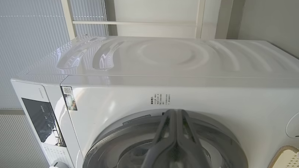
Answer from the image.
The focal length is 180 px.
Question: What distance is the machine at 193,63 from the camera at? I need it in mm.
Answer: Roughly 498 mm from the viewpoint.

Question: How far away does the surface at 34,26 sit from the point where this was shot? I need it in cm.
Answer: Around 124.4 cm.

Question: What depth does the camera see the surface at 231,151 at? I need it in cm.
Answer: 40.9 cm or so.

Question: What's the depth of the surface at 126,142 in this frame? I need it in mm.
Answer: The depth is 446 mm.

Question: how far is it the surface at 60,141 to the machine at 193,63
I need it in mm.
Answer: It's about 414 mm.

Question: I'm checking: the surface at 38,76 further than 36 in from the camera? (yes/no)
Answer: No

